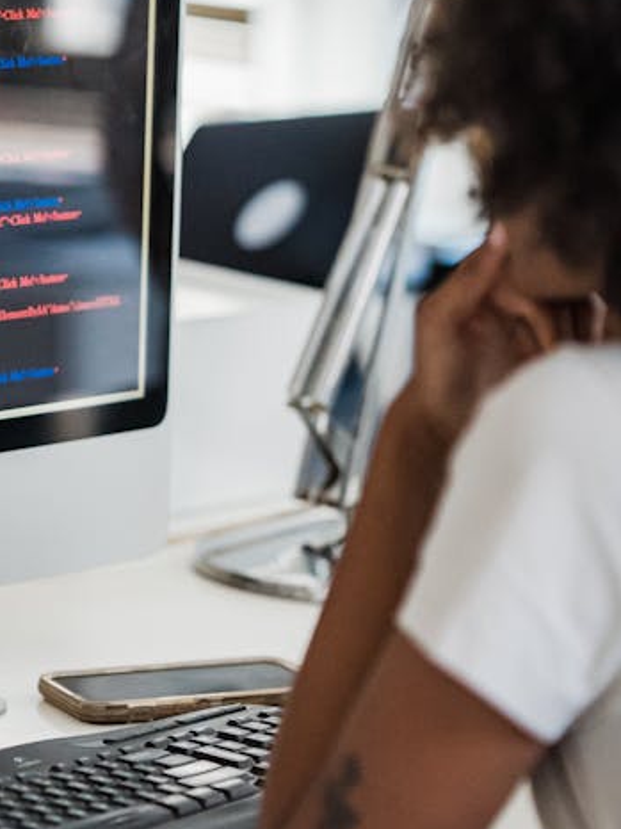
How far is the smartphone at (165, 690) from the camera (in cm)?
216.2
